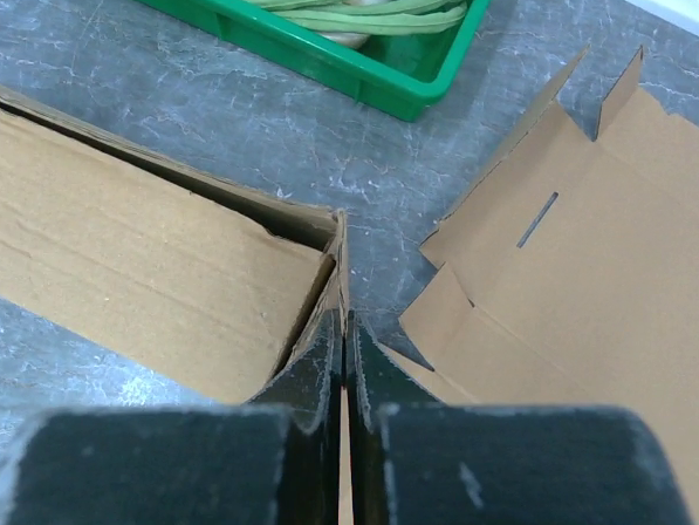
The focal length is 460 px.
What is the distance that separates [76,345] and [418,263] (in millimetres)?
258

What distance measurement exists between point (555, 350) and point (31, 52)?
0.487 meters

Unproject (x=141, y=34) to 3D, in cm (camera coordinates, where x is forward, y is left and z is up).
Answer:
(38.8, 17.8, 19.4)

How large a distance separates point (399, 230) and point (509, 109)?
0.150 m

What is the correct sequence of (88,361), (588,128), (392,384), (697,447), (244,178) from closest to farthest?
(697,447) < (392,384) < (88,361) < (244,178) < (588,128)

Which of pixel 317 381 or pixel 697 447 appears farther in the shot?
pixel 317 381

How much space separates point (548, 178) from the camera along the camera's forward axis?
0.381 m

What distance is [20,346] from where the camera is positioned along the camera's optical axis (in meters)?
0.322

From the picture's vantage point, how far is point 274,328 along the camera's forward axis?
170mm

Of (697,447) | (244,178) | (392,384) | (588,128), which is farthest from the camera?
(588,128)

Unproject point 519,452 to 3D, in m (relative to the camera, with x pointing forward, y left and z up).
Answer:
(0.032, -0.012, -0.013)

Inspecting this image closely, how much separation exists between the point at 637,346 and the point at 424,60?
29.2 cm

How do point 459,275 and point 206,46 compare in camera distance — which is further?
point 206,46

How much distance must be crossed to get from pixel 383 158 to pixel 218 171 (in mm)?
133

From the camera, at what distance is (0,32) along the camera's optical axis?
0.380 meters

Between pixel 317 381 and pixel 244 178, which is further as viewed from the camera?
pixel 244 178

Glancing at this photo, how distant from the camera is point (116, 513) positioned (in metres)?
0.030

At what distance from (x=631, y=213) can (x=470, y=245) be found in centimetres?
14.4

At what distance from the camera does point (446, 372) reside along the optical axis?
13.14 inches

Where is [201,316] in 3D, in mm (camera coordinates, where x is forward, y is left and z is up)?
(181, 58, -22)

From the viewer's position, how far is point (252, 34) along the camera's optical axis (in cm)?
36.0

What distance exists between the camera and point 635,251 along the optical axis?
1.217ft

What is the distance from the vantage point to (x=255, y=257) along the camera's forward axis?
17.2cm
